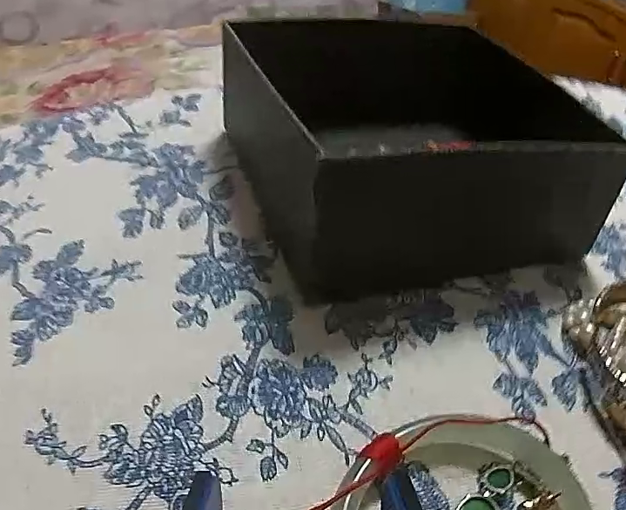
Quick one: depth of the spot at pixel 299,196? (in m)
Roughly 0.158 m

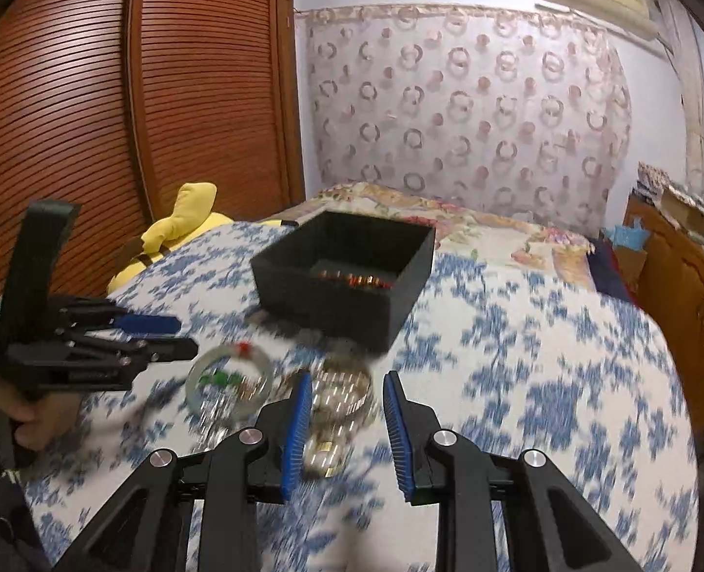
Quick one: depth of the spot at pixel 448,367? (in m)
Roughly 0.211 m

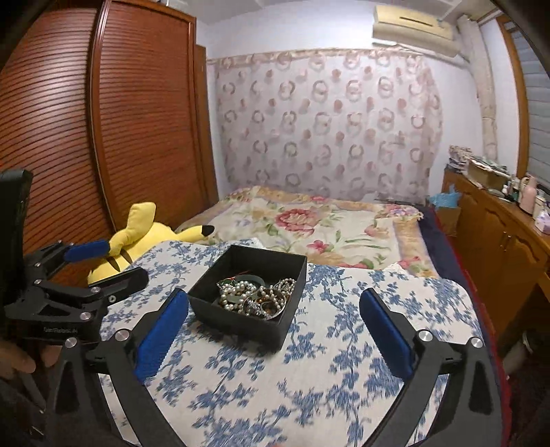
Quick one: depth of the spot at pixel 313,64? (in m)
Roughly 1.533 m

